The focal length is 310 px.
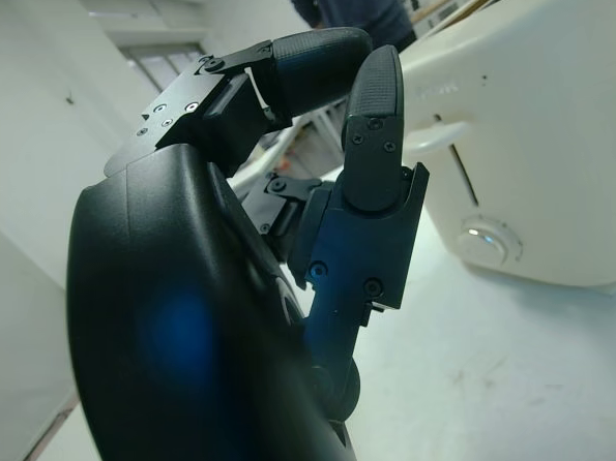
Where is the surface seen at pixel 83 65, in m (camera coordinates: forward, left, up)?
(2.136, 1.602, 1.178)

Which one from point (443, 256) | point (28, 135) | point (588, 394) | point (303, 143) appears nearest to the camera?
point (588, 394)

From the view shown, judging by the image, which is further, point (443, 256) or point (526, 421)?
point (443, 256)

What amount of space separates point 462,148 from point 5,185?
2108mm

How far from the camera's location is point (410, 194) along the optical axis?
0.079 m

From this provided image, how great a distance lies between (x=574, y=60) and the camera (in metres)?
0.128

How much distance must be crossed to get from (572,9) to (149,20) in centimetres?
388.4

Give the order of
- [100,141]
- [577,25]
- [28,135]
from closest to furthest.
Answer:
[577,25] → [28,135] → [100,141]

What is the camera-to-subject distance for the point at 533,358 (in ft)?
0.605

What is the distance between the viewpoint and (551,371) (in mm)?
174

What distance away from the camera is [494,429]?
0.168 m

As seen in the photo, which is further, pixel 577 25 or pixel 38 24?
pixel 38 24

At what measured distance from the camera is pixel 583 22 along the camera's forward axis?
0.121m

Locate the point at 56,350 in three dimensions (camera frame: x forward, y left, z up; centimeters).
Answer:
(143.3, 119.5, -57.3)

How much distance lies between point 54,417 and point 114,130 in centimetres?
179.9

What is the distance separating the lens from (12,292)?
136.0 centimetres

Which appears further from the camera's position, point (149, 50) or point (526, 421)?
point (149, 50)

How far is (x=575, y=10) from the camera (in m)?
0.120

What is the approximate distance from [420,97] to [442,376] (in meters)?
0.179

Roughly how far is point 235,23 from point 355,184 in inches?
175.91

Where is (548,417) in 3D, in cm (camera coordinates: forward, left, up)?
(15.9, -12.4, -9.7)

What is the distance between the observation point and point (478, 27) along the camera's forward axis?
0.482ft

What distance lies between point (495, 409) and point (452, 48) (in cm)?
19.6
